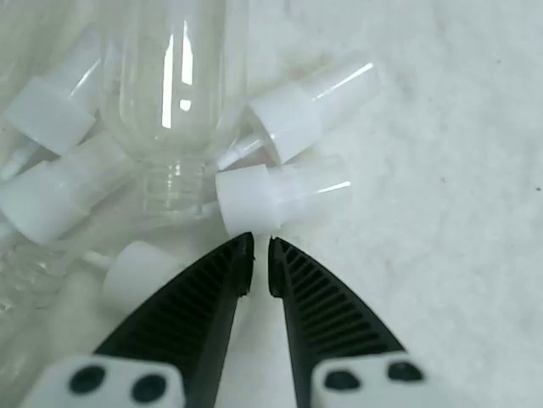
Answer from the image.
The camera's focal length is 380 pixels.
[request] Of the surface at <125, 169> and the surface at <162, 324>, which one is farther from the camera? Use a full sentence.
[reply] Of the surface at <162, 324> and the surface at <125, 169>, the one with the larger depth is the surface at <125, 169>.
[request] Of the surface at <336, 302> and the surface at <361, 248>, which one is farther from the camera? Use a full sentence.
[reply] Of the surface at <361, 248> and the surface at <336, 302>, the one with the larger depth is the surface at <361, 248>.
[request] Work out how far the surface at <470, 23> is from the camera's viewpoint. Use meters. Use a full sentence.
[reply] The estimated depth of the surface at <470, 23> from the camera is 0.167 m.
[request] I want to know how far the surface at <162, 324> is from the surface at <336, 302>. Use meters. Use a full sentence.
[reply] The segment joining the surface at <162, 324> and the surface at <336, 302> has a length of 0.045 m.
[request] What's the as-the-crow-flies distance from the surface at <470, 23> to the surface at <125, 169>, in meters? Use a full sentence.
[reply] distance from the surface at <470, 23> to the surface at <125, 169> is roughly 0.158 m
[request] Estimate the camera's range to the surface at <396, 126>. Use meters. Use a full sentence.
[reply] The camera is separated from the surface at <396, 126> by 0.167 m.
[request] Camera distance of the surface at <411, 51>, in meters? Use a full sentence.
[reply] Looking through the camera, the surface at <411, 51> is about 0.169 m away.
